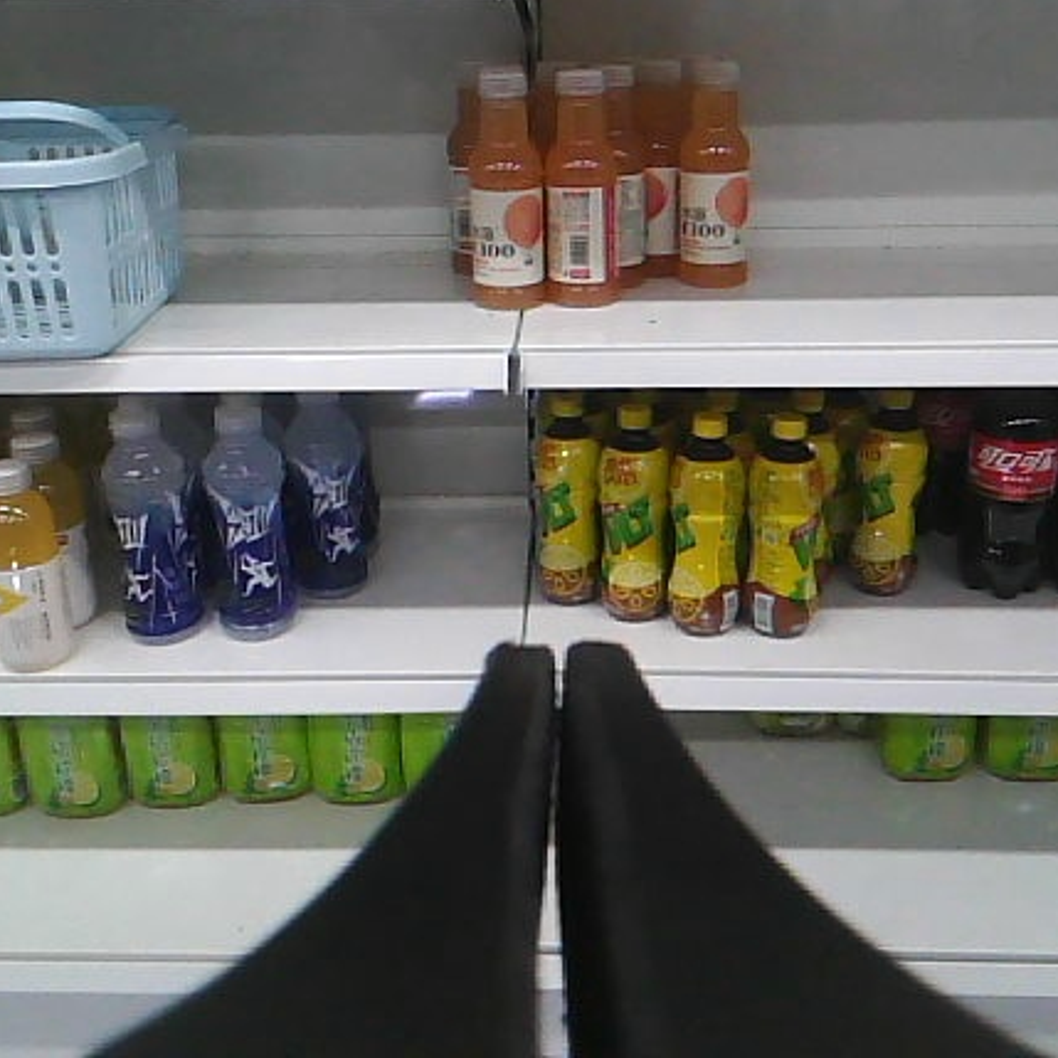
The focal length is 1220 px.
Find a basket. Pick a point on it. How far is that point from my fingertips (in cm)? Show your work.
Where the fingertips would meet: at (558, 733), depth ~ 12.0 cm
Basket: at (28, 218), depth ~ 88.5 cm
Ahead = object depth - fingertip depth = 88.5 - 12.0 = 76.5 cm
Right of the fingertips ~ -38.2 cm
Down from the fingertips ~ -18.3 cm
Distance = sqrt(ahead**2 + right**2 + down**2) = sqrt(76.5**2 + (-38.2)**2 + (-18.3)**2) = 87.4 cm
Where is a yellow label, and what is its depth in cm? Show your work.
Pixel: (630, 472)
Edge pixels: (602, 531), (664, 531)
Apparent span = 664 - 602 = 62 px
Real span ~ 5.6 cm
Depth = focal length * real span / apparent span = 1220 * 5.6 / 62 = 110.2 cm
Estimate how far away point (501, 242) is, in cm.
103.3
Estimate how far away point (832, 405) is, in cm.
114.4
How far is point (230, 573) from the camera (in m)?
1.105
